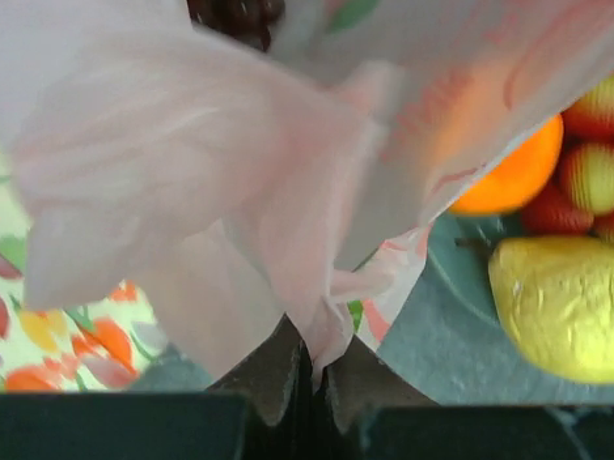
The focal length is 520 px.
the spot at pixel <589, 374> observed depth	24.1 centimetres
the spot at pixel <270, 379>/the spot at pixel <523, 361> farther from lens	the spot at pixel <523, 361>
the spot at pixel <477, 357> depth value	32.1 centimetres
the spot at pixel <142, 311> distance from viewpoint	29.2 centimetres
